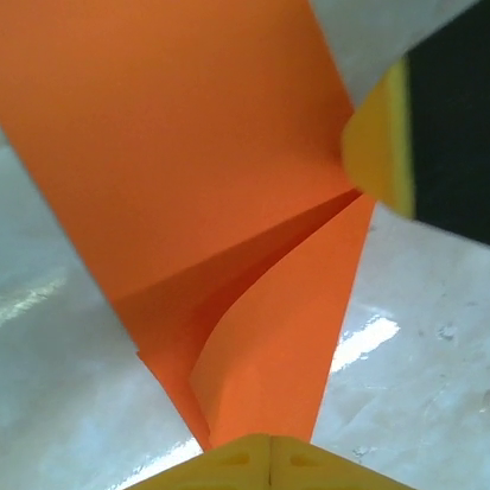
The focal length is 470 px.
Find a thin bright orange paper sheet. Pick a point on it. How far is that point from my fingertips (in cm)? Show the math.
Where the fingertips would meet: pixel (271, 459), depth ≈ 9.4 cm
Thin bright orange paper sheet: pixel (176, 125), depth ≈ 13.9 cm
Ahead = object depth - fingertip depth = 13.9 - 9.4 = 4.5 cm
Right of the fingertips ≈ -2.8 cm
Down from the fingertips ≈ -8.3 cm
Straight-line distance = √(ahead² + right² + down²) = √(4.5² + (-2.8)² + (-8.3)²) = 9.8 cm
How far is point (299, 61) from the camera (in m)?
0.15
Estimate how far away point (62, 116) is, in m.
0.13
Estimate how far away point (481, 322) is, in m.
0.18
